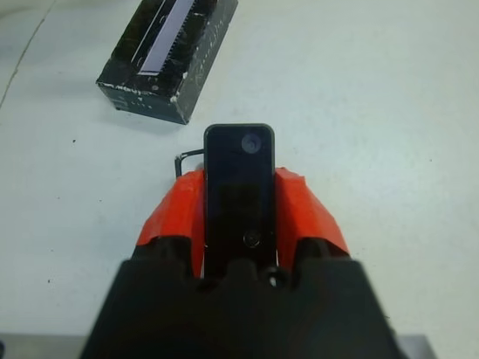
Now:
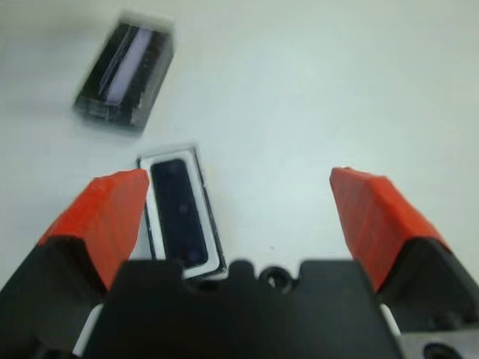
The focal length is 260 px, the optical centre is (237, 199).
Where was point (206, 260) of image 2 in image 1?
hidden
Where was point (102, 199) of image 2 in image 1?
on the gripper
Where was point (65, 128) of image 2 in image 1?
[95, 112]
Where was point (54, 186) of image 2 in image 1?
[77, 190]
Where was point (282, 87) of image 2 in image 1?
[406, 39]
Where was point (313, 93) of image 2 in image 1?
[461, 47]
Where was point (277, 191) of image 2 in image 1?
[394, 215]
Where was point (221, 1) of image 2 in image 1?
out of view
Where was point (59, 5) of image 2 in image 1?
out of view
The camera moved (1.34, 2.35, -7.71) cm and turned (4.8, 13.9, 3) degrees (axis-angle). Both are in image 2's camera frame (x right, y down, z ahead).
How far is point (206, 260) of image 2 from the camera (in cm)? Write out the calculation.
Same point in image 1: hidden, so can't triangulate
Depth by eye ≈ 18.1 cm
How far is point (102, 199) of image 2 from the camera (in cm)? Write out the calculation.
Same point in image 1: it moves with the camera, so can't triangulate
Depth by eye ≈ 8.4 cm
